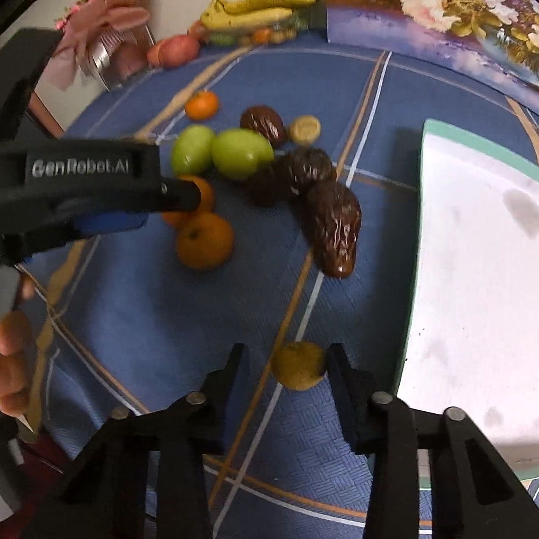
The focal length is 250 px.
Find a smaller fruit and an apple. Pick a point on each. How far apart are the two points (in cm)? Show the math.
Smaller fruit: pixel (204, 244), depth ≈ 13.5 cm
Apple: pixel (239, 150), depth ≈ 14.9 cm
Offset in the image plane ≈ 6.7 cm
Depth offset = 14.9 − 13.5 = 1.4 cm
Distance = √(offset in the image plane² + depth offset²) = √(6.7² + 1.4²) = 6.8 cm
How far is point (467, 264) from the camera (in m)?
0.130
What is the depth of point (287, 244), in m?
0.154
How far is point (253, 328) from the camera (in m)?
0.141
